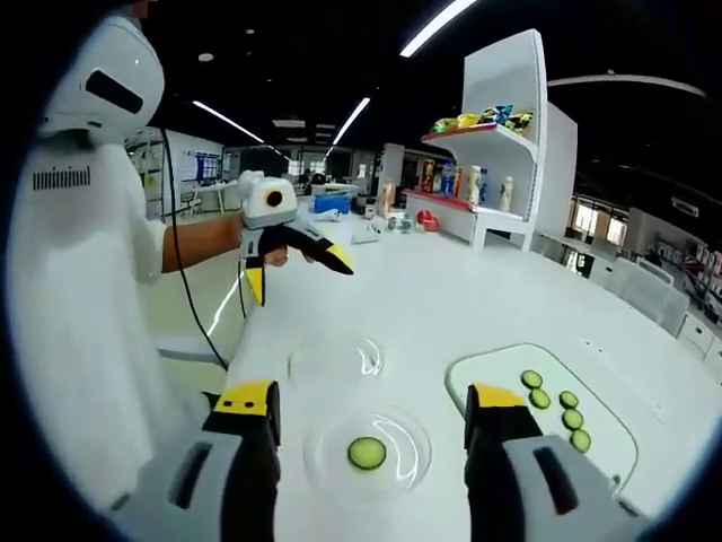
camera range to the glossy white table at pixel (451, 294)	48 cm
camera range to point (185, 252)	30 cm
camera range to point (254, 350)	26 cm
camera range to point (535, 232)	231 cm
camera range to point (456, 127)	107 cm
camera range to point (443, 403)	22 cm
